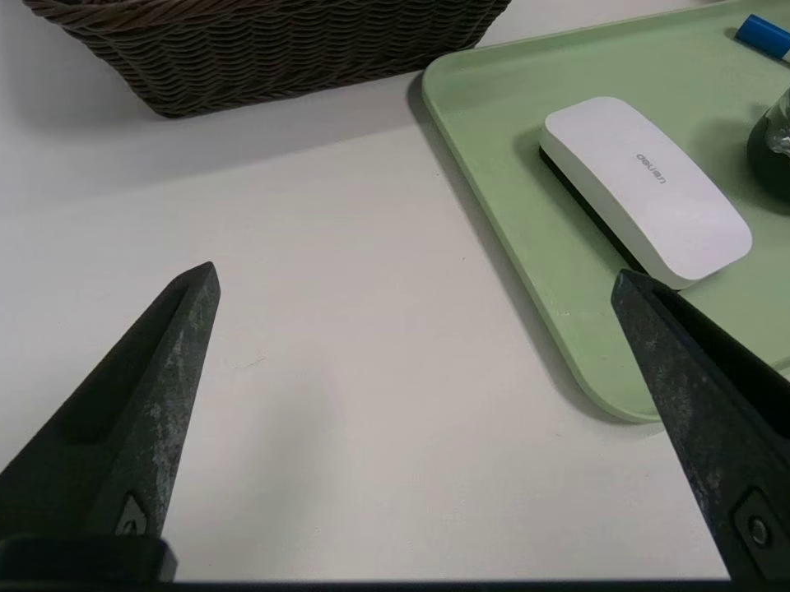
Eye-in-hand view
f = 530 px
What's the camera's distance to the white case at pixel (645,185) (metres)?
Estimated at 0.287 m.
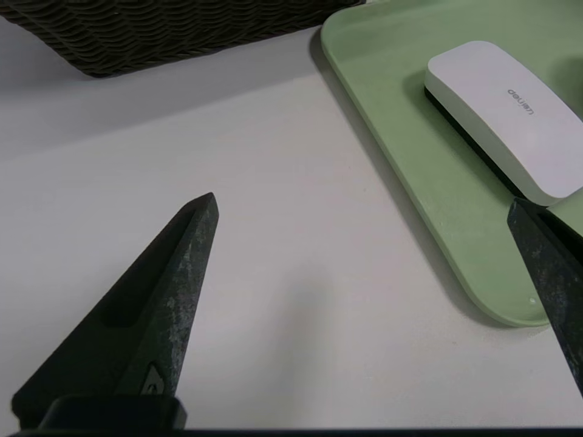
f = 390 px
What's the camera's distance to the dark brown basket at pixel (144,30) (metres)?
Estimated at 0.249 m.
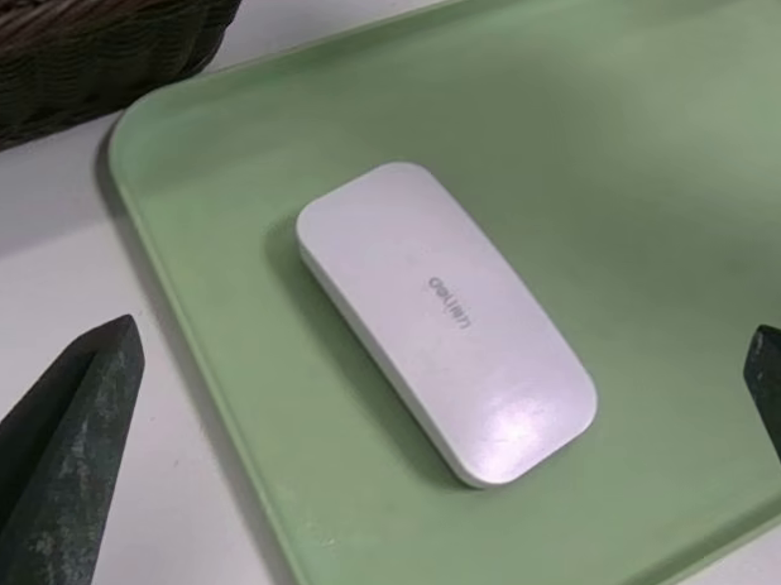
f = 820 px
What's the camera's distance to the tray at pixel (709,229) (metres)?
Estimated at 0.360 m.
